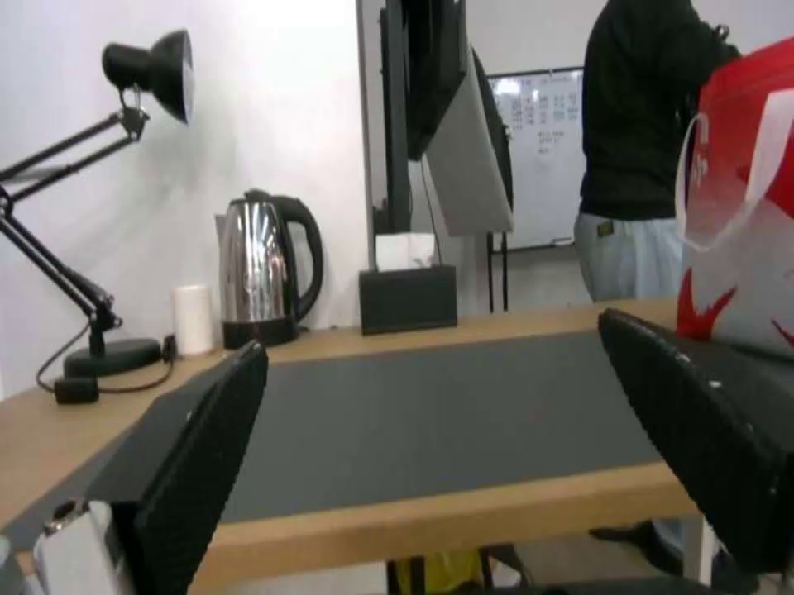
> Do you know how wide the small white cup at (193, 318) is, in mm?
63
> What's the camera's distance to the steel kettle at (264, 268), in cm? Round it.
76
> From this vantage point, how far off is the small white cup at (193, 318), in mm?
711
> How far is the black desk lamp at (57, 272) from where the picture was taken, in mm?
663
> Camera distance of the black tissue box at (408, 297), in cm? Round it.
80
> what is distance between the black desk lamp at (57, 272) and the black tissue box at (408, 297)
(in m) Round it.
0.60
